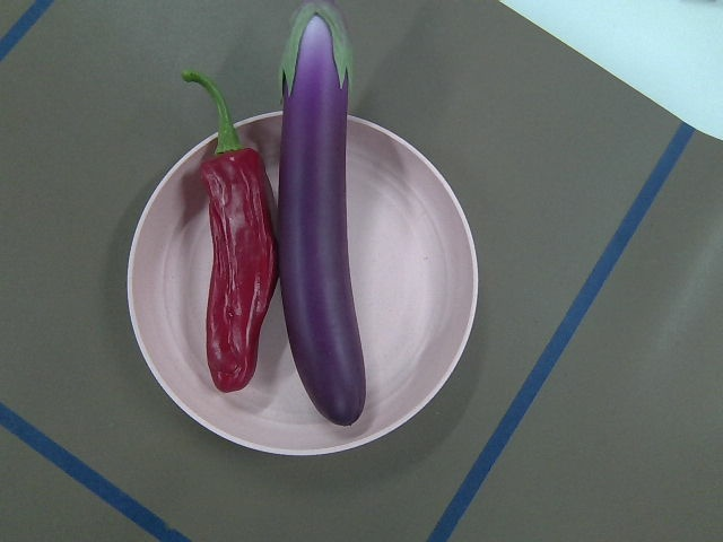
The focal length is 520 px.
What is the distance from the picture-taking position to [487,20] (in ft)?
1.155

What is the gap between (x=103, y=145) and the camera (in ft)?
1.089

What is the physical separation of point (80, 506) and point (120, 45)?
0.286m

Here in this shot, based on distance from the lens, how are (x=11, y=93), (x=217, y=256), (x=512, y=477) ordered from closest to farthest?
(x=217, y=256)
(x=512, y=477)
(x=11, y=93)

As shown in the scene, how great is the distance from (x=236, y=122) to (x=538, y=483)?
0.952 feet

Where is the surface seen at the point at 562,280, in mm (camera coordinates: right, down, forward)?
(126, 5, 329)

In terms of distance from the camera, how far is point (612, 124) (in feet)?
1.130

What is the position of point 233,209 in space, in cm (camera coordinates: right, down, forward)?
(-7.0, -3.5, 28.7)

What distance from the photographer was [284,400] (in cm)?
30.8

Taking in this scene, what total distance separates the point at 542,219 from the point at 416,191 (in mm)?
85

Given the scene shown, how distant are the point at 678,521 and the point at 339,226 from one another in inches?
10.51

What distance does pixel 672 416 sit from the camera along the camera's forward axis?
1.048 feet

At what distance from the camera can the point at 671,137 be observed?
1.130ft

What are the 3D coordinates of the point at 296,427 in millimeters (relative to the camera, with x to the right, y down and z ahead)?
(-37, 88, 300)

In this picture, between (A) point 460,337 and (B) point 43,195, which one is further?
(B) point 43,195

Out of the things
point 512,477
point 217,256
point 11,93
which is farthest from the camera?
point 11,93

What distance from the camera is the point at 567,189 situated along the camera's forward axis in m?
0.337

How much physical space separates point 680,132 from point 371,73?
20.8 centimetres

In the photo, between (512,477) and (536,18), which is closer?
(512,477)

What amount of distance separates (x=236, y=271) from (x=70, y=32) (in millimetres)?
206

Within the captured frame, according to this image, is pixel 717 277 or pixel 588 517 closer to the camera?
pixel 588 517

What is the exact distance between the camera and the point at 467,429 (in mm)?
315

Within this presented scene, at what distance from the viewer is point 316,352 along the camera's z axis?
27.8 cm
